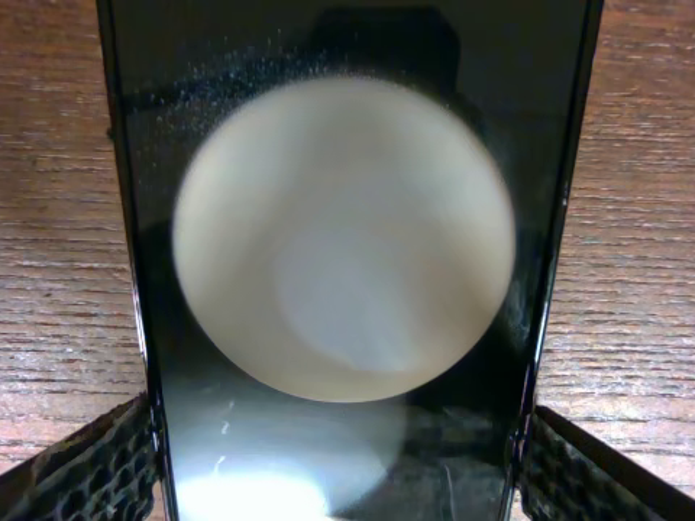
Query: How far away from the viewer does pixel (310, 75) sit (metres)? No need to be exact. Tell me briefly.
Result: Somewhere near 0.07 meters.
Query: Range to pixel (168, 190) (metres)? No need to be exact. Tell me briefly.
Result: 0.08 meters from the camera.
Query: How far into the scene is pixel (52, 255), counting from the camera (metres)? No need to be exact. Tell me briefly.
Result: It's about 0.09 meters away.
